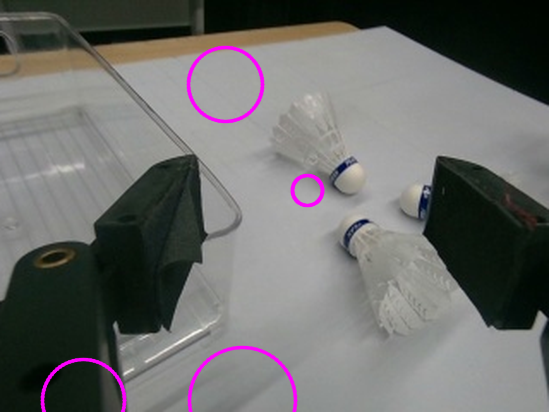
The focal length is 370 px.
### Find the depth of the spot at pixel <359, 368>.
~190 millimeters

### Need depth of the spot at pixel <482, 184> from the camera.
~88 millimeters

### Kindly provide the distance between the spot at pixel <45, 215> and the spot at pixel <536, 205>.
~259 millimeters

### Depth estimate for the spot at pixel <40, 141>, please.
~295 millimeters

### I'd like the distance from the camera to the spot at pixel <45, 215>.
~241 millimeters

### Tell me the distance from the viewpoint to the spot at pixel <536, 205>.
~79 millimeters

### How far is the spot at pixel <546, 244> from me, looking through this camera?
~71 millimeters

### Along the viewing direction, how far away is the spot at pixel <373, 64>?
~519 millimeters

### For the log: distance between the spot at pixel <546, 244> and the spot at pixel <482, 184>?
~22 millimeters

